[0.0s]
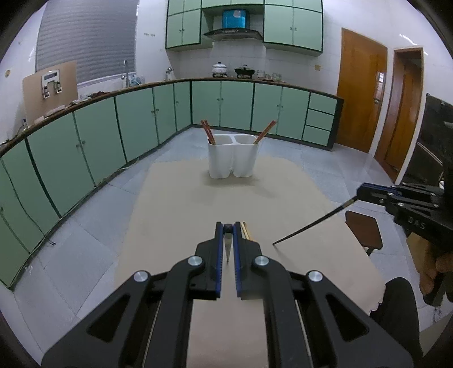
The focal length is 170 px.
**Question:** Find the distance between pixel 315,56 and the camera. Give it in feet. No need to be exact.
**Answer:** 6

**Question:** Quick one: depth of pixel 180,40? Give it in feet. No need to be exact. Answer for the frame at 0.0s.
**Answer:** 6

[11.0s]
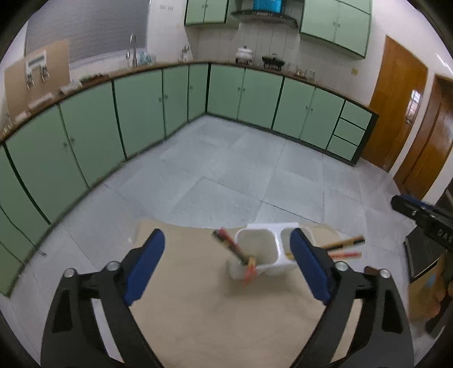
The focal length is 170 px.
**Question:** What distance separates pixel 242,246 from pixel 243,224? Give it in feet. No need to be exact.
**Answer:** 3

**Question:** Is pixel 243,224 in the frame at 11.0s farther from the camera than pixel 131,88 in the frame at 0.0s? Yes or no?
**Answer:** No

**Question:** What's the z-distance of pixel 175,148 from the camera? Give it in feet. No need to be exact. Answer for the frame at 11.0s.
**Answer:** 5

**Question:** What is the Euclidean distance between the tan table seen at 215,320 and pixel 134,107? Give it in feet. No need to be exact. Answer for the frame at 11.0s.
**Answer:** 5

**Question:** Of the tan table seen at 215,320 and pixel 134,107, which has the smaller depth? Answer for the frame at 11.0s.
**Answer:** tan table seen at 215,320

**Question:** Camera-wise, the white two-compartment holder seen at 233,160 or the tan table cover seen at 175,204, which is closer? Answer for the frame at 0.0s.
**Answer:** tan table cover

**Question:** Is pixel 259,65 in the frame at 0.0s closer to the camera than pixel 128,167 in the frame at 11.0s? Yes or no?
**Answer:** No

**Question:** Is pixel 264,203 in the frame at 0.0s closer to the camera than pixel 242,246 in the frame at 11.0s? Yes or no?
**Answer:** No

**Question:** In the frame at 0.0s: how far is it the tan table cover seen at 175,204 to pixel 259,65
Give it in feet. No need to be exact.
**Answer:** 9

